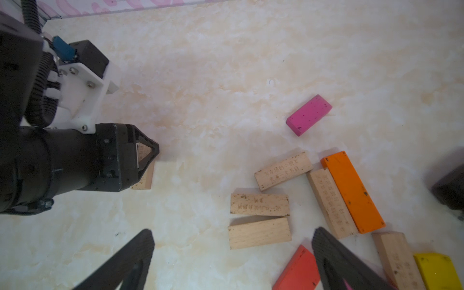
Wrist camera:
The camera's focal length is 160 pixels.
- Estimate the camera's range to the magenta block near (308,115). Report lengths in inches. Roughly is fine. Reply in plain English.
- The range from the camera to the magenta block near (308,115) is 9in.
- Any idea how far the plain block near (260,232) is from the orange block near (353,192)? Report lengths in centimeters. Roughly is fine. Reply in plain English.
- Between the plain block near (260,232) and the orange block near (353,192), the distance is 12cm.
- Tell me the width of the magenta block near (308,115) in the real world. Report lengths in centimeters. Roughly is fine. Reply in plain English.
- Measured across, the magenta block near (308,115) comes to 3cm.
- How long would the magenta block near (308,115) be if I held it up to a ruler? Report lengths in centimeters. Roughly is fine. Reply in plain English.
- A ruler laid along the magenta block near (308,115) would read about 6cm.
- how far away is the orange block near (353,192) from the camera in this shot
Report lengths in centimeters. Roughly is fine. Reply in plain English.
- From the lens, the orange block near (353,192) is about 20cm away.
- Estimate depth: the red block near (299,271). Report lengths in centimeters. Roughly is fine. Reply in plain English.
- The red block near (299,271) lies at roughly 18cm from the camera.
